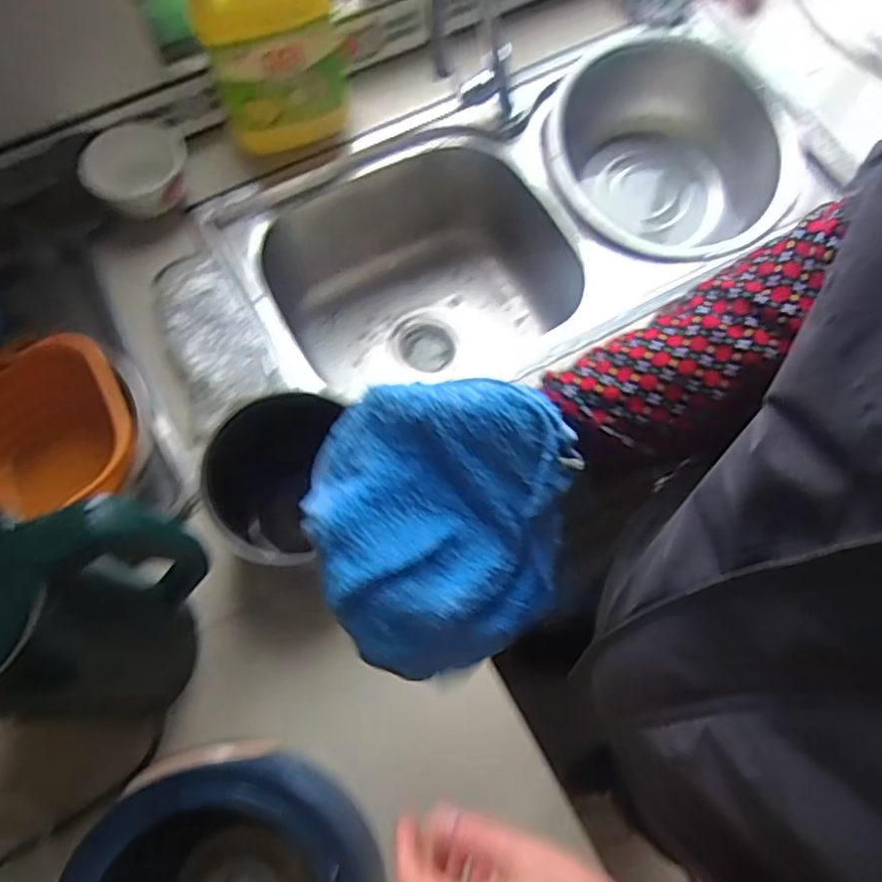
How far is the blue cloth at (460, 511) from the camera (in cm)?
41.9
